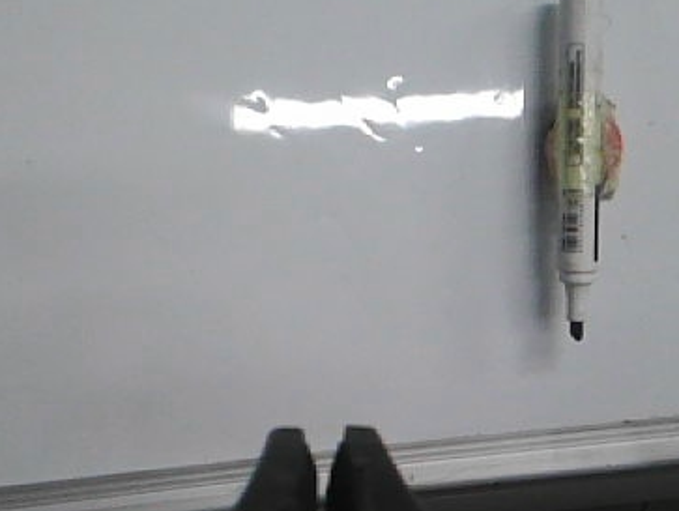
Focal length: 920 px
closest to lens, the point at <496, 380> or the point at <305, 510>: the point at <305, 510>
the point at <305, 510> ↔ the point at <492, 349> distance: 27.7 centimetres
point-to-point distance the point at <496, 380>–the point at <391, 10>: 14.8 centimetres
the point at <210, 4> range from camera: 33.1 centimetres
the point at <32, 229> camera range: 32.9 centimetres
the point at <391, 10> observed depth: 34.1 centimetres
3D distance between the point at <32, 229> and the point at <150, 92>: 6.5 centimetres
